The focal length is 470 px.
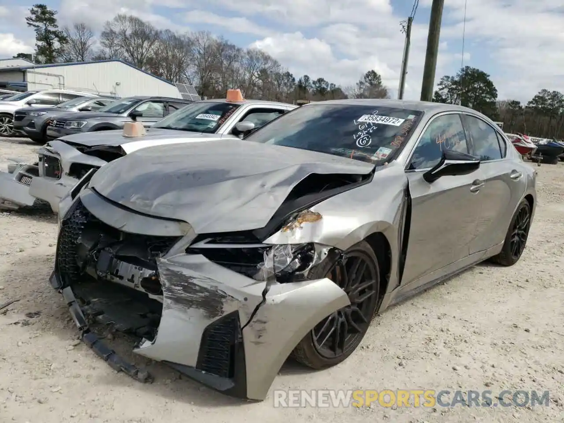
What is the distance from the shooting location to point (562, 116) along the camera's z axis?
57.2m

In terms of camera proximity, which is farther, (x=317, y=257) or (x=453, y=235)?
(x=453, y=235)

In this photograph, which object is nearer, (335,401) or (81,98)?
(335,401)

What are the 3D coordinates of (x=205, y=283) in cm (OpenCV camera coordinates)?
(-35, 33, 212)

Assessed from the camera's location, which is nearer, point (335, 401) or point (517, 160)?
point (335, 401)

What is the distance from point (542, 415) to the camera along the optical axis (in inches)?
98.0

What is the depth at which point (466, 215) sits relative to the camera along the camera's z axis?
3.69m

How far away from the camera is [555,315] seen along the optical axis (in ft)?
12.7

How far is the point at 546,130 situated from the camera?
5825 centimetres

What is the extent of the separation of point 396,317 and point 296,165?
60.5 inches

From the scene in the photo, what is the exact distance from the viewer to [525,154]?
2270 cm

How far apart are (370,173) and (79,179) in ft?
11.5

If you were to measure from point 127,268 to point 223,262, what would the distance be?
0.58 meters

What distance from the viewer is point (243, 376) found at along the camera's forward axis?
2160mm

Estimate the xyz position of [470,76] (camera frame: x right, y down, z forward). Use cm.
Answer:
(2259, -1619, 5631)

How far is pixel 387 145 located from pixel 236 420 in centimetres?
204

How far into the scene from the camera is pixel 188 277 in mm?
2150

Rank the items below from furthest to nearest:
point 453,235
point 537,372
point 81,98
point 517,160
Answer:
point 81,98
point 517,160
point 453,235
point 537,372

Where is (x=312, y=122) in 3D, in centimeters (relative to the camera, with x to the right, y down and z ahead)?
(25, -74, 387)

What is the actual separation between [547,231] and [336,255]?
6063 millimetres

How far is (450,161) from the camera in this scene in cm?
318

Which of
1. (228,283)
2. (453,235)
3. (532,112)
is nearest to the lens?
(228,283)

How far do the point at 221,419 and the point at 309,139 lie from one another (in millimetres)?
2163
